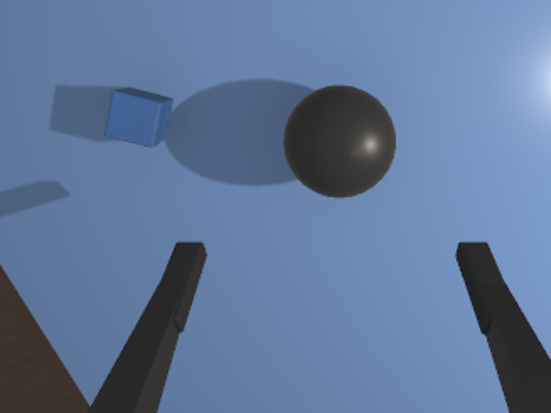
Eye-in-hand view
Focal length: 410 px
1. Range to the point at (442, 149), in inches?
9.0 inches.
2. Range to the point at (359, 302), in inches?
10.5 inches.
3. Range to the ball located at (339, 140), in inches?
6.8 inches.
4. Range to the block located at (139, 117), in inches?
8.1 inches.
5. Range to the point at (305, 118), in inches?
7.1 inches.
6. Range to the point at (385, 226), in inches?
9.8 inches.
